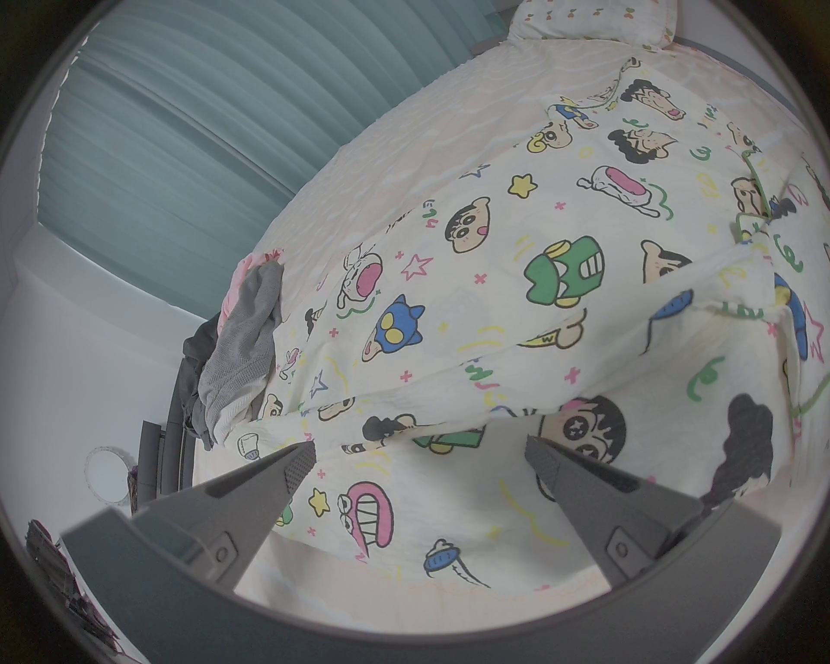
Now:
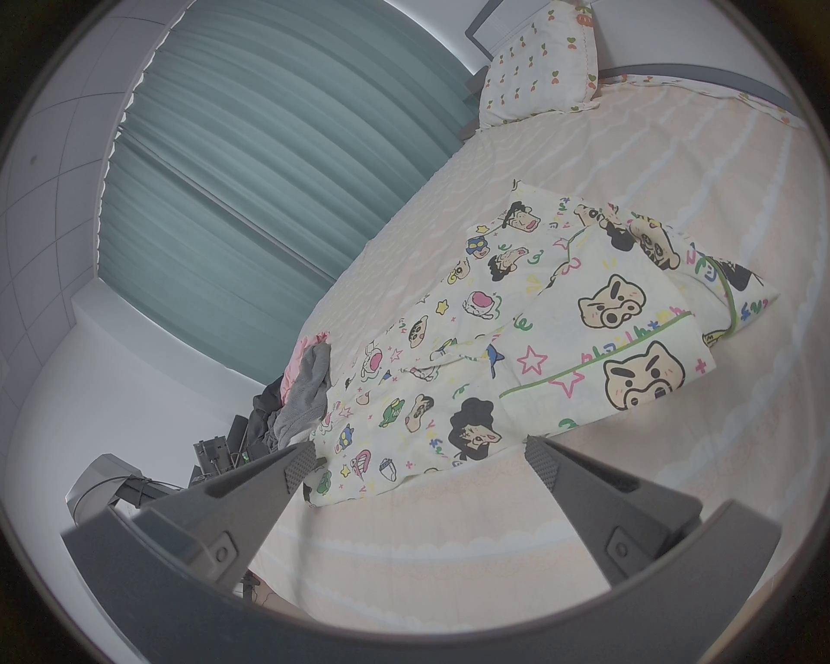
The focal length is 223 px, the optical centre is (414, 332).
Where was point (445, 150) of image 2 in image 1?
[452, 61]
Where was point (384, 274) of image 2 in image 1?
[372, 167]
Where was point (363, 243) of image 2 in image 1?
[335, 149]
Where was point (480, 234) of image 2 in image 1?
[570, 105]
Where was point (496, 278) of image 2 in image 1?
[633, 159]
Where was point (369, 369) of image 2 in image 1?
[354, 294]
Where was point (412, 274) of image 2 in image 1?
[431, 151]
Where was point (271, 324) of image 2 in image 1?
[218, 249]
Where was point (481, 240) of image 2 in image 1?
[576, 111]
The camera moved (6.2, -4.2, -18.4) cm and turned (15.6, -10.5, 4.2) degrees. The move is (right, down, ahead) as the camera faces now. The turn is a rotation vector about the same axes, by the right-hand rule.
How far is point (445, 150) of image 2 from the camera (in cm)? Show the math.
Match in image 1: (452, 61)
Lens distortion: too large to triangulate
Depth ≈ 118.9 cm
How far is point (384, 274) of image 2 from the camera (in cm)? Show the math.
Match in image 1: (372, 167)
Lens distortion: too large to triangulate
Depth ≈ 66.4 cm
